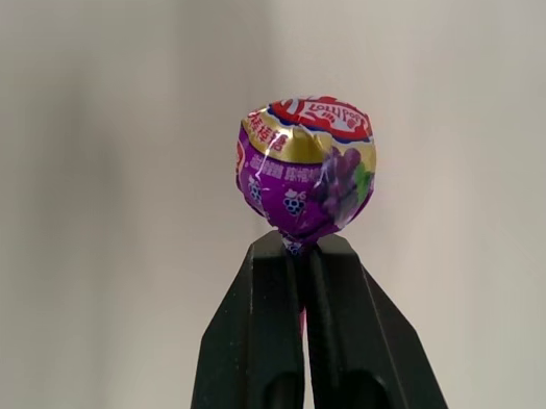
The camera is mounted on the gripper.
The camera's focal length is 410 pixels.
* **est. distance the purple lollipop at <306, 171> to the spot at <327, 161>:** 0.4 centimeters.
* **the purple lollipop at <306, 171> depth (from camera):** 7.3 centimeters.
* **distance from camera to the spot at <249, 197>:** 7.9 centimeters.
